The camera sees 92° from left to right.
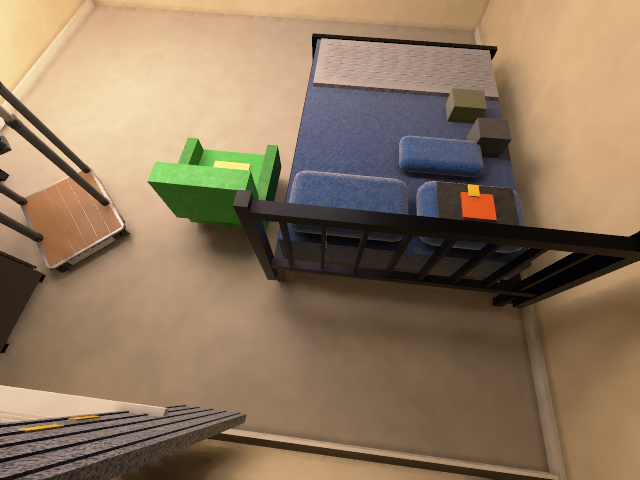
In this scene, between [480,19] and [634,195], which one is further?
[480,19]

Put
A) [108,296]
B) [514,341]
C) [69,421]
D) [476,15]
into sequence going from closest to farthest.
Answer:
[69,421]
[514,341]
[108,296]
[476,15]

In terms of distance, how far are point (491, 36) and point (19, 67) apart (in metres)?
4.901

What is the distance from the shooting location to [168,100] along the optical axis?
10.374 ft

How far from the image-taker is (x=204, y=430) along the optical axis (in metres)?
1.071

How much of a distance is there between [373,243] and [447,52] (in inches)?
75.96

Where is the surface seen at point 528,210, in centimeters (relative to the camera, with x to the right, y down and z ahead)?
(157.2, -22.2, 232.2)

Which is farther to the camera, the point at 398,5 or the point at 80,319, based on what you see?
the point at 398,5

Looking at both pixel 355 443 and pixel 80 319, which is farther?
pixel 80 319

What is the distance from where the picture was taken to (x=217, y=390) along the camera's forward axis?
198.8cm

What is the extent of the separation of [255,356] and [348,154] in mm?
1533

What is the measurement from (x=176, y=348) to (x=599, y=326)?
250.8cm

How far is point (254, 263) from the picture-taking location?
2374mm

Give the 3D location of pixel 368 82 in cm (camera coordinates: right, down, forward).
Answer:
(38.7, -125.8, 246.0)

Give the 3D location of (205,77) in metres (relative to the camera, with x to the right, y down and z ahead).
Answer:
(-1.233, -1.750, 3.318)

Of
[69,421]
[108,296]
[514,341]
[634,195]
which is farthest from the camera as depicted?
[108,296]

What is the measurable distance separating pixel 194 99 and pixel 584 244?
11.080ft

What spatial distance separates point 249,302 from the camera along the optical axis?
2241 millimetres

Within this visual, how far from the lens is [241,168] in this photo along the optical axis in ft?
7.787

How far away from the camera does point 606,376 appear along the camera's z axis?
1.545 meters

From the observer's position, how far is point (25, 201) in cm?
243.1

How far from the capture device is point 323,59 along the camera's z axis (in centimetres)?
258.6

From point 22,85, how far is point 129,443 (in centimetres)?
411.9
